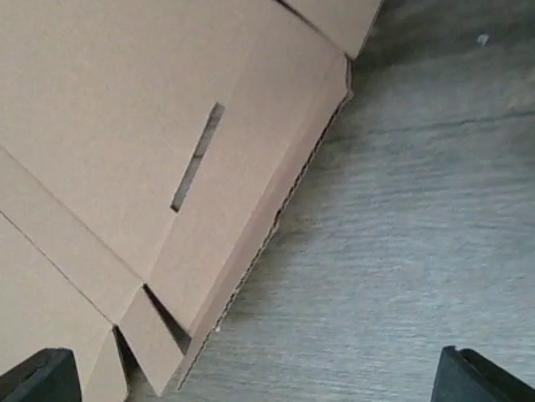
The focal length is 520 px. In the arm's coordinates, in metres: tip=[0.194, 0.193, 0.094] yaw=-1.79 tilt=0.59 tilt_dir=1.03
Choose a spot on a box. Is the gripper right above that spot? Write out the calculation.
Box: at (115, 77)
Spot straight below the gripper: (401, 243)
Gap right in the picture: about -0.118 m
Gap up in the picture: about 0.048 m
Picture right, in the arm's axes = (cos(yaw), sin(yaw)) = (cos(-1.79), sin(-1.79)) = (-0.217, -0.976)
Picture up, in the arm's axes = (-sin(yaw), cos(yaw)) = (0.976, -0.217)
Move = gap right * picture right + gap up * picture up = -0.118 * (-0.217, -0.976) + 0.048 * (0.976, -0.217) = (0.072, 0.105) m
Goal = tip + move = (0.194, 0.193) + (0.072, 0.105) = (0.266, 0.298) m
Length of the move = sqrt(0.072^2 + 0.105^2) = 0.127 m
Lined up (within 0.02 m)? 0.127 >= 0.02, so no
